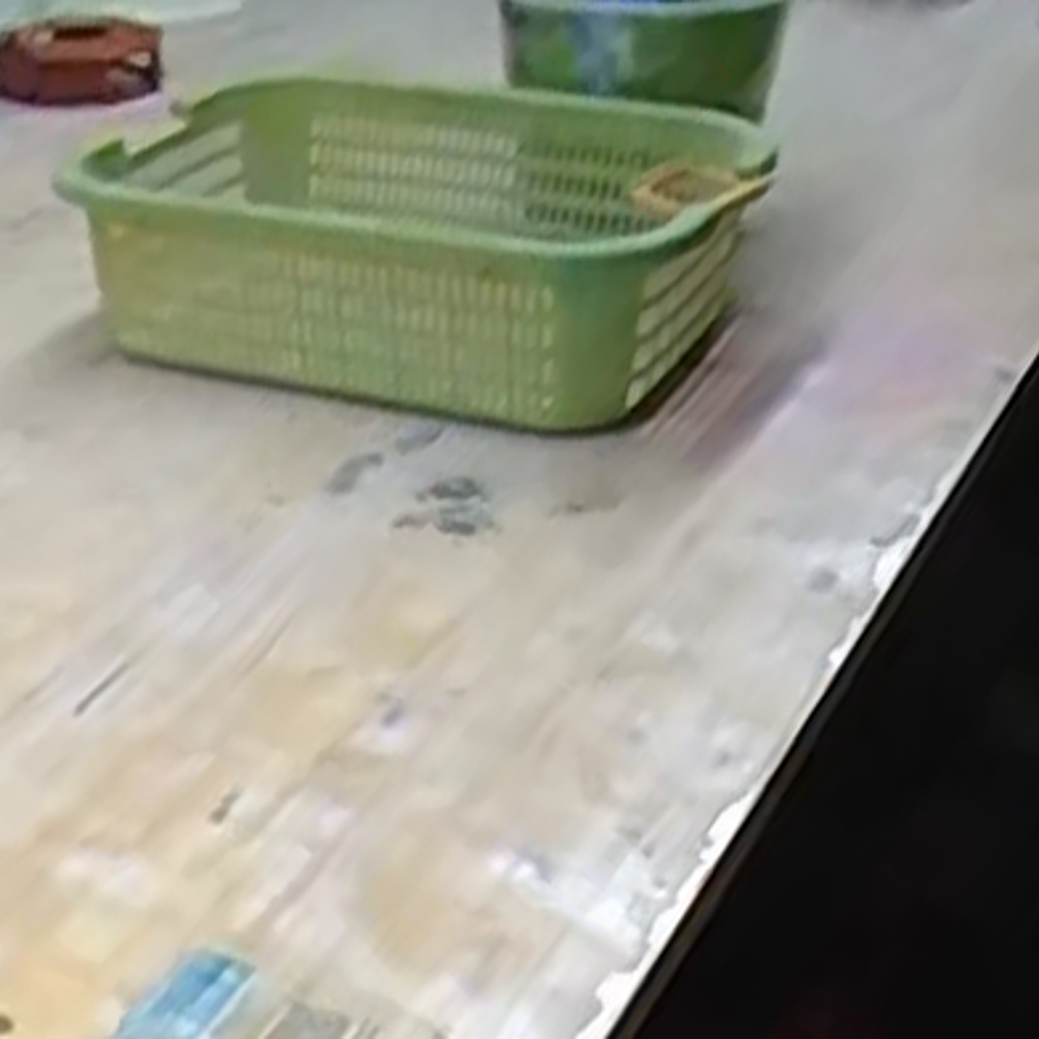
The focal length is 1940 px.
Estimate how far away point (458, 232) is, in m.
0.855
